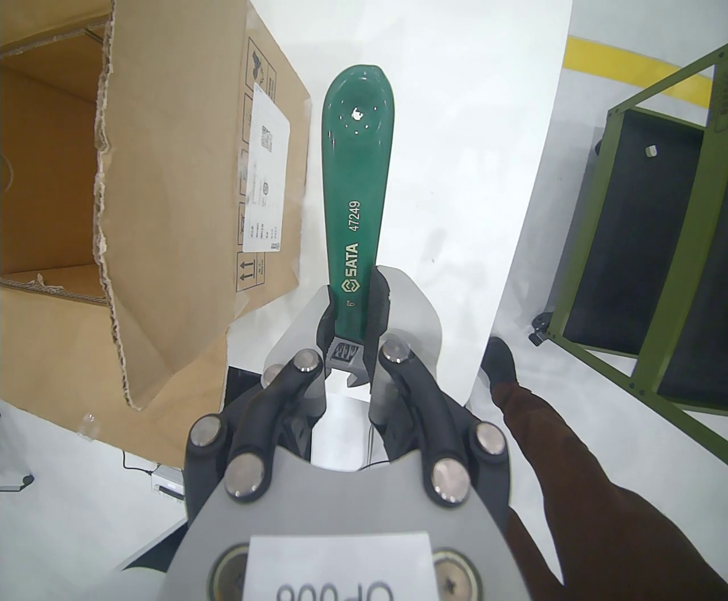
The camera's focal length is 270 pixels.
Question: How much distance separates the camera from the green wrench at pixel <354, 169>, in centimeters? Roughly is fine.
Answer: 9 centimeters

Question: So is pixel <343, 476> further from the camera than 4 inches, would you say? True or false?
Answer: False

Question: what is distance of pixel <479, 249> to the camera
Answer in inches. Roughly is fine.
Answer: 13 inches

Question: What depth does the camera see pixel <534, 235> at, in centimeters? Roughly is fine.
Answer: 89 centimeters

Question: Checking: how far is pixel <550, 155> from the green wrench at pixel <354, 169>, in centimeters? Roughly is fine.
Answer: 106 centimeters

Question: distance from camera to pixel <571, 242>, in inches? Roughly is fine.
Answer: 34 inches

